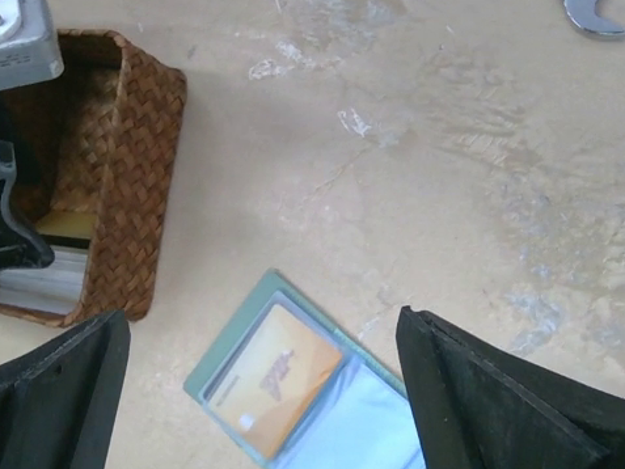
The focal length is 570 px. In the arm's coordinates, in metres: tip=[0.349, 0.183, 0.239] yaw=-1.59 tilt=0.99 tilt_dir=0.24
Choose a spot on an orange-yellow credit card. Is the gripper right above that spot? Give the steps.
Orange-yellow credit card: at (282, 368)
Where the gripper would land: (394, 316)
Error right in the picture: about -0.071 m
Error up in the picture: about -0.032 m
Picture right, in the arm's axes = (cos(yaw), sin(yaw)) = (cos(-1.59), sin(-1.59)) = (-0.019, -1.000)
Picture up, in the arm's axes = (-sin(yaw), cos(yaw)) = (1.000, -0.019)
Move = error right * picture right + error up * picture up = -0.071 * (-0.019, -1.000) + (-0.032) * (1.000, -0.019) = (-0.031, 0.072) m
New position = tip + move = (0.349, 0.183) + (-0.031, 0.072) = (0.318, 0.255) m
Distance to move = sqrt((-0.031)^2 + 0.072^2) = 0.078 m
Lined up (within 0.02 m)? 0.078 >= 0.02, so no
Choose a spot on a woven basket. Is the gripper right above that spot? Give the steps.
Woven basket: at (96, 118)
Where the gripper would land: (394, 316)
Error right in the picture: about -0.226 m
Error up in the picture: about 0.154 m
Picture right, in the arm's axes = (cos(yaw), sin(yaw)) = (cos(-1.59), sin(-1.59)) = (-0.019, -1.000)
Picture up, in the arm's axes = (-sin(yaw), cos(yaw)) = (1.000, -0.019)
Move = error right * picture right + error up * picture up = -0.226 * (-0.019, -1.000) + 0.154 * (1.000, -0.019) = (0.158, 0.223) m
New position = tip + move = (0.349, 0.183) + (0.158, 0.223) = (0.507, 0.406) m
Distance to move = sqrt(0.158^2 + 0.223^2) = 0.273 m
Lined up (within 0.02 m)? 0.273 >= 0.02, so no
